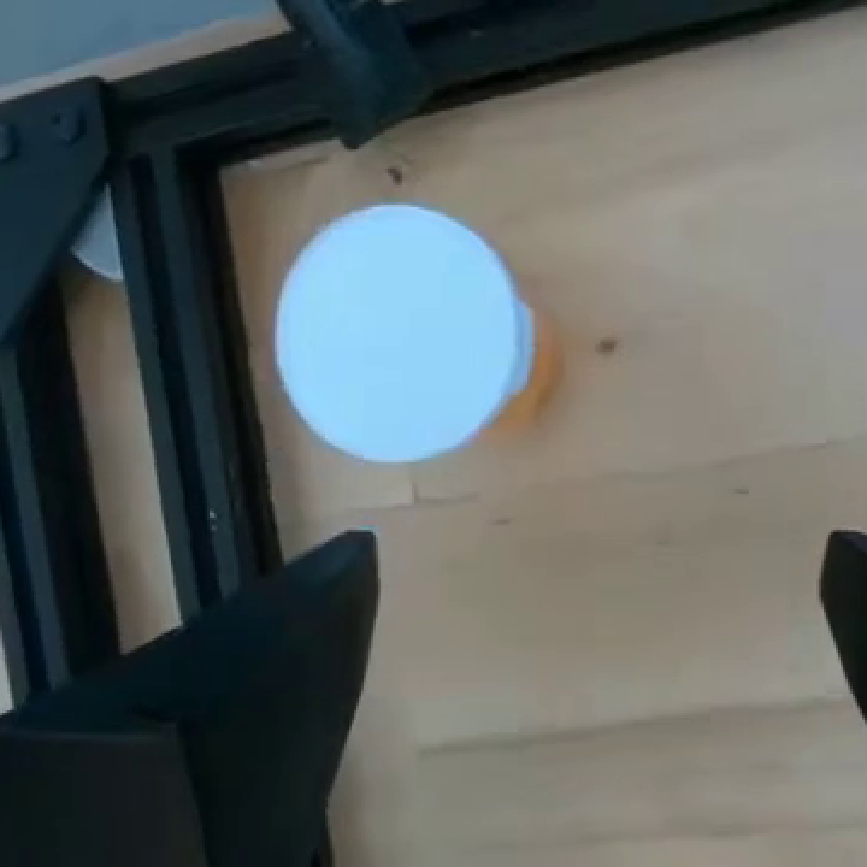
<question>For the white cap located at (400, 333), is its width over 2 cm? (Y/N)</question>
<answer>Y</answer>
<question>The white cap located at (400, 333) — depth in centimeters? Number only.</question>
<answer>13.5</answer>
